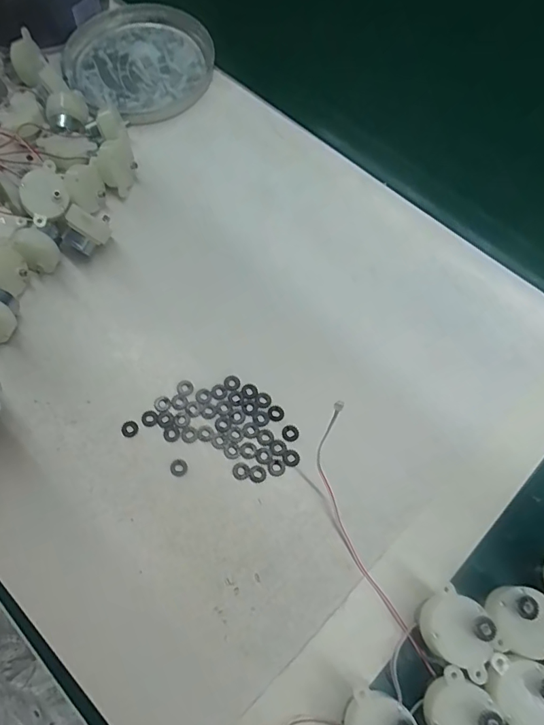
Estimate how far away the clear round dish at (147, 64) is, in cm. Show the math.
Edge pixels: (61, 63), (214, 63)
Real span ≈ 13.7 cm
Span in pixels = 214 - 61 = 153 px
Focal length ≈ 440 px
Depth = focal length * real span / span in pixels = 440 * 13.7 / 153 = 39.4 cm
